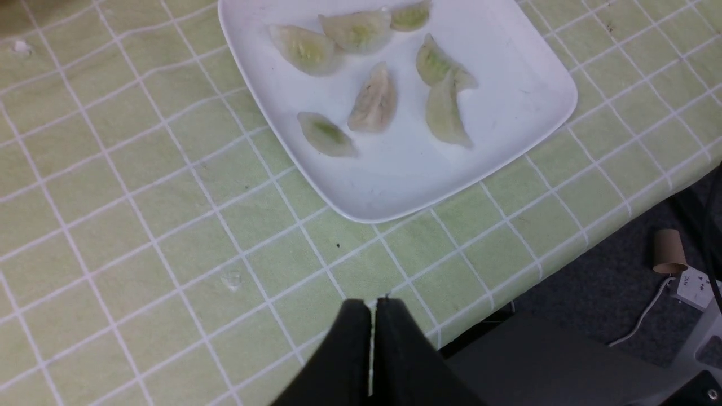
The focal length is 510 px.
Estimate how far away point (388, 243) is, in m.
0.383
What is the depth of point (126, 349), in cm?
33.3
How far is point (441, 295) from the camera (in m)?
0.378
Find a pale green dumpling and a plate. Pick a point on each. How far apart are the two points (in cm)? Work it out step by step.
Pale green dumpling: pixel (324, 136), depth ≈ 38.2 cm
Plate: pixel (409, 170), depth ≈ 39.9 cm
Offset in the image plane ≈ 7.0 cm
Depth offset = 39.9 − 38.2 = 1.7 cm
Total distance = √(offset in the image plane² + depth offset²) = √(7.0² + 1.7²) = 7.2 cm
